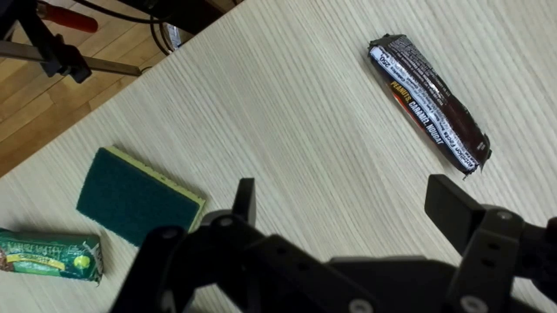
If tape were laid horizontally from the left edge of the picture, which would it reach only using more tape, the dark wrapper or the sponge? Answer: The dark wrapper.
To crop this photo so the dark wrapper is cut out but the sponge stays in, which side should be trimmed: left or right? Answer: Right.
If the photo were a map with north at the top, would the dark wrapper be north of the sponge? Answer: Yes.
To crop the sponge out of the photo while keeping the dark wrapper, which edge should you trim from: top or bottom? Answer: Bottom.
